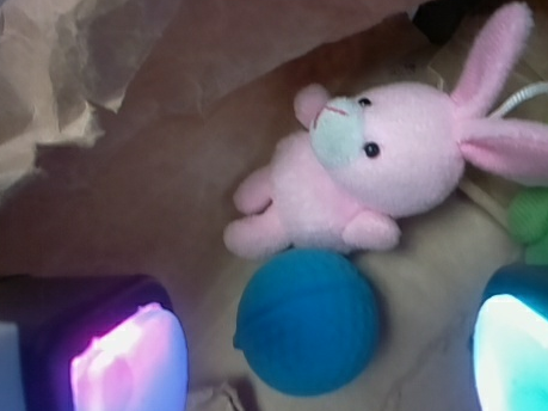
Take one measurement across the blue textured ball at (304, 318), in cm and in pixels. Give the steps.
Real size ≈ 3.9 cm
Edge pixels: (256, 270), (359, 373)
Size in the image = √((359 - 256)² + (373 - 270)²) = 146 px
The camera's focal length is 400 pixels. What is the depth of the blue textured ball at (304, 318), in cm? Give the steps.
Depth = focal length · real size / size in the image = 400 · 3.9 / 146 = 10.7 cm
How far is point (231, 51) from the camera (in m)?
0.103
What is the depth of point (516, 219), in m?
0.105
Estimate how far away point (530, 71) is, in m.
0.132
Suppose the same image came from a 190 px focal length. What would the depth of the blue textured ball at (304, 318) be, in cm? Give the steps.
Depth = focal length · real size / size in the image = 190 · 3.9 / 146 = 5.1 cm
